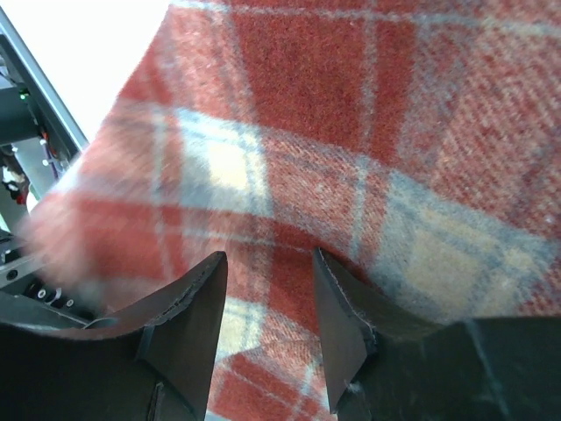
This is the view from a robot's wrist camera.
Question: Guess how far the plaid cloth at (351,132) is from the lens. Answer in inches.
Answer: Approximately 4.2 inches.

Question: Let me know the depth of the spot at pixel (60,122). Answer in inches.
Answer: Its depth is about 12.2 inches.

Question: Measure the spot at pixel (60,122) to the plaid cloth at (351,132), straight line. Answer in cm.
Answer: ~30.6 centimetres

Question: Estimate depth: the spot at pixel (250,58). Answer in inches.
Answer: It's 4.7 inches away.

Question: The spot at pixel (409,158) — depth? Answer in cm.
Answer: Around 9.9 centimetres.

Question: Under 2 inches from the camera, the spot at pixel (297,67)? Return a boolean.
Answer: False

